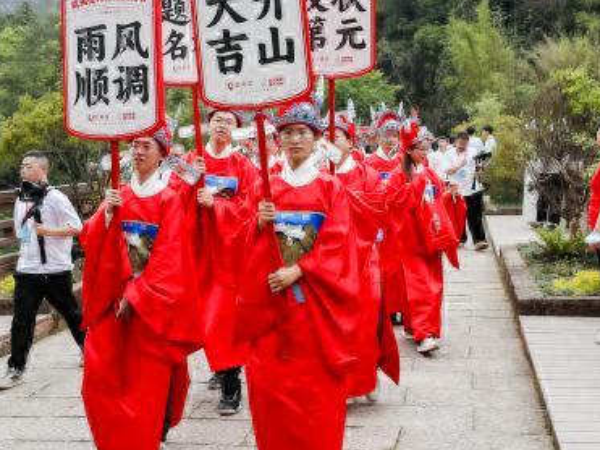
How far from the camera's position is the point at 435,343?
722 cm

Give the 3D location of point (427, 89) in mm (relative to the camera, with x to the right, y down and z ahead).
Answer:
(6630, -7039, 46666)

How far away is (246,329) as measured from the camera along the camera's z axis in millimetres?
4307

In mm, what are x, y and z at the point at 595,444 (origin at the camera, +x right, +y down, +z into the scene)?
(1447, 1074, 4501)

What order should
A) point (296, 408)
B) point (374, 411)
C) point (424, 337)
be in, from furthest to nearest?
1. point (424, 337)
2. point (374, 411)
3. point (296, 408)

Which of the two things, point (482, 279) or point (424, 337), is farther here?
point (482, 279)

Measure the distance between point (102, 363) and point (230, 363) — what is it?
3.68 feet

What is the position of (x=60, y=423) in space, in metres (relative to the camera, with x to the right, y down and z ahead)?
(-1.51, 1.26, 5.57)

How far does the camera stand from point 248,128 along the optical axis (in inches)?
281

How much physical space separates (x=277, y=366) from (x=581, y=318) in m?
4.22

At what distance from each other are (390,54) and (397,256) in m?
41.9

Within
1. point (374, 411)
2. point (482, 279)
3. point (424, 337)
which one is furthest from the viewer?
point (482, 279)

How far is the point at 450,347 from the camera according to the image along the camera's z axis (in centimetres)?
747

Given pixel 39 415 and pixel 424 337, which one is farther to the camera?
pixel 424 337

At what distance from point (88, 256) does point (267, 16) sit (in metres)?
1.59

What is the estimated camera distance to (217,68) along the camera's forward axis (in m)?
4.42

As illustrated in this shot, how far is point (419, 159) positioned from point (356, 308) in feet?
12.3

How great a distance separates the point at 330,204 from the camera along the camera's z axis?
4.38 meters

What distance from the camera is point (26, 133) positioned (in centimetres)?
1237

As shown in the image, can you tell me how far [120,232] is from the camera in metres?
4.61

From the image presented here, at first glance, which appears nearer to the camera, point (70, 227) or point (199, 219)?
point (199, 219)

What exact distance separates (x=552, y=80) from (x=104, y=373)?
934 cm

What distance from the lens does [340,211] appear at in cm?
438
